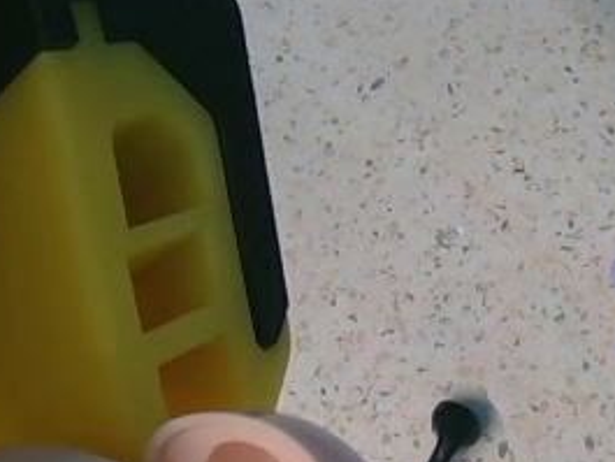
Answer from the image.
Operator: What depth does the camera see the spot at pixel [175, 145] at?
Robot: Approximately 0.099 metres
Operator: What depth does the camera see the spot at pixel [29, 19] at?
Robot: Approximately 0.087 metres
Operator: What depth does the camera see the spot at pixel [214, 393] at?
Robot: Approximately 0.104 metres
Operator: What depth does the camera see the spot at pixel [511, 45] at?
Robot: Approximately 0.316 metres
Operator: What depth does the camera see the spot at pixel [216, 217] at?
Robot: Approximately 0.103 metres
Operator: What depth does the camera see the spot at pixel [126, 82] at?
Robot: Approximately 0.094 metres
